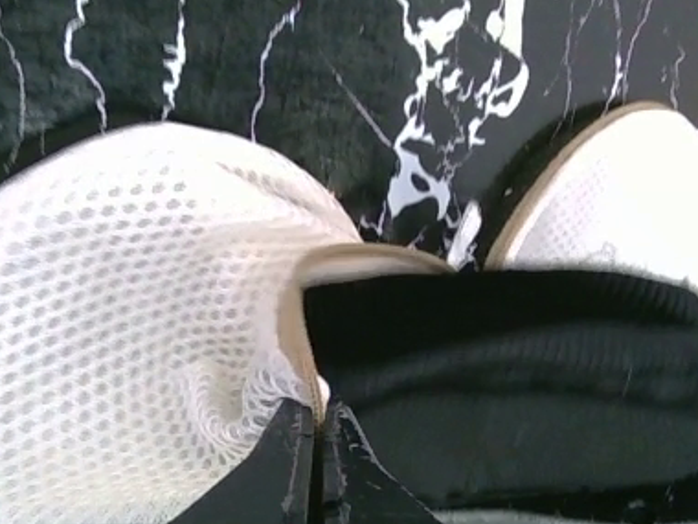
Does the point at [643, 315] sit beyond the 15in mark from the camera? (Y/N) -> N.
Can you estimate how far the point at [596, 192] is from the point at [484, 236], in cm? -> About 5.2cm, straight-line.
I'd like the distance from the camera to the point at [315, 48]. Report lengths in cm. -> The depth is 21.8cm.
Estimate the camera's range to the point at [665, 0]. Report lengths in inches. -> Approximately 11.8in.
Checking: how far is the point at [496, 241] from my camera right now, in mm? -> Approximately 276mm.
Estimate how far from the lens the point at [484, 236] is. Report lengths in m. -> I'd say 0.274m.
